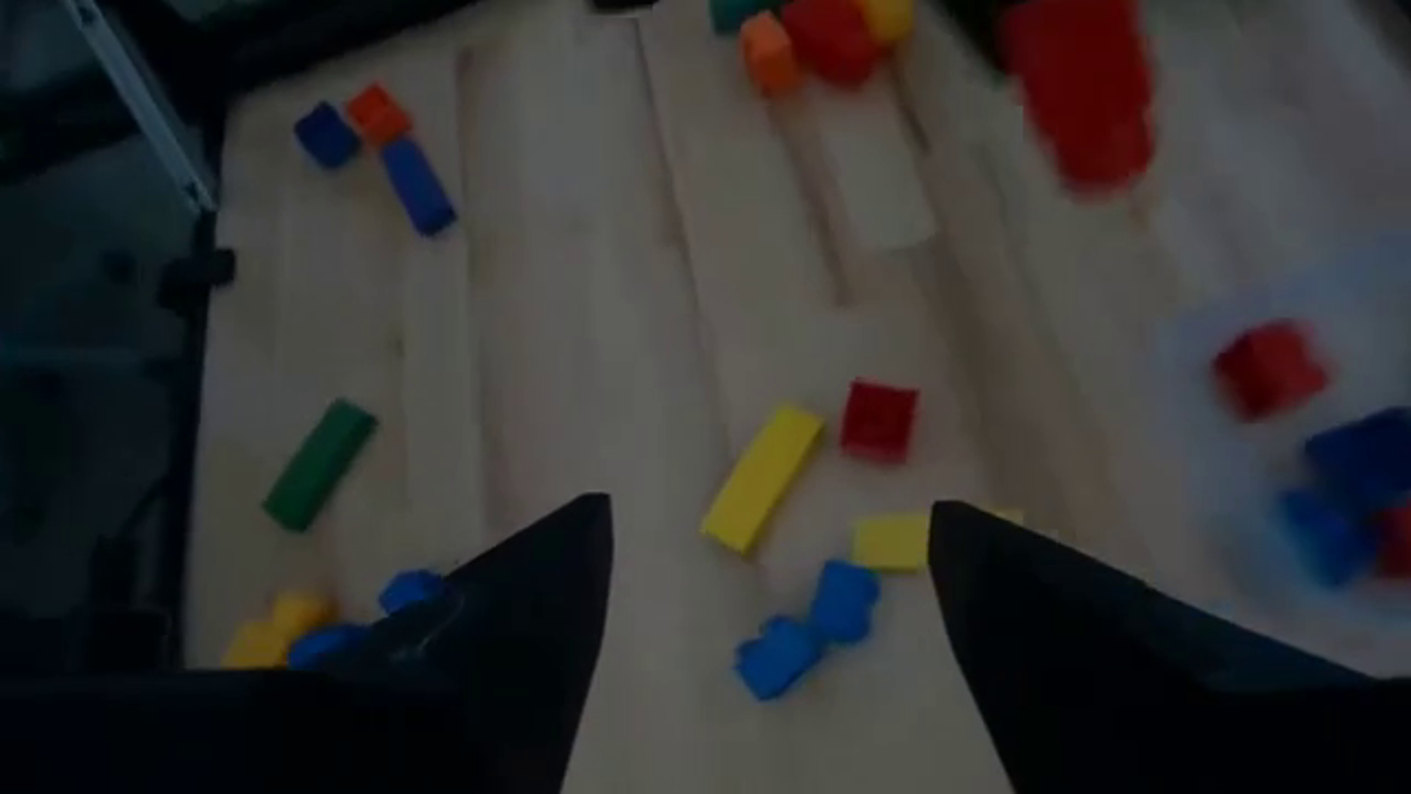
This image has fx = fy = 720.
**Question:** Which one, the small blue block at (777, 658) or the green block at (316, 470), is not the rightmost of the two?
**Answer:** the green block

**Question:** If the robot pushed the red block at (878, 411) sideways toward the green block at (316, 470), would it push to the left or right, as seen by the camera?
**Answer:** left

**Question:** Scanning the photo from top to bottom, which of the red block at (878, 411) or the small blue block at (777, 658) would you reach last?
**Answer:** the small blue block

